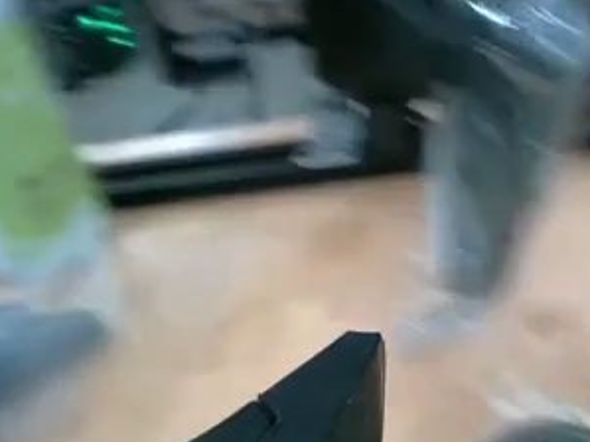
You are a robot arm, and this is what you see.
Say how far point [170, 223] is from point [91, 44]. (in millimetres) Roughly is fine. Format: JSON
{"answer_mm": 4348}
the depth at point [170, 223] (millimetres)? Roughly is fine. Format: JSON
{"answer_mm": 592}
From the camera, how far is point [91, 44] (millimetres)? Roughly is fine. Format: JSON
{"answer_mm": 4604}
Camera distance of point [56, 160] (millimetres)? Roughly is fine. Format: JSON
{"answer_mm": 541}
